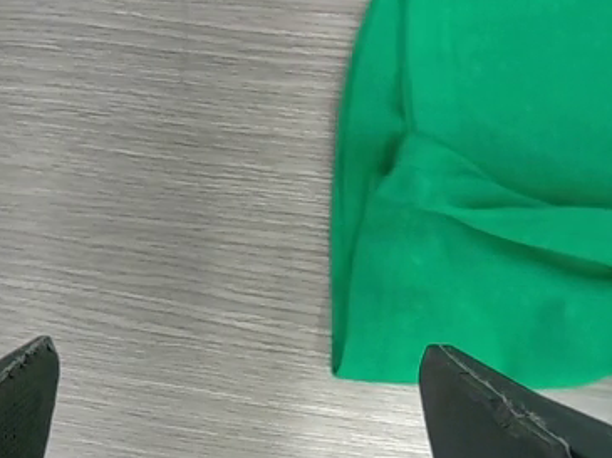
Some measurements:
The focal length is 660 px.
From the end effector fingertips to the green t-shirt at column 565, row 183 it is 192 mm.
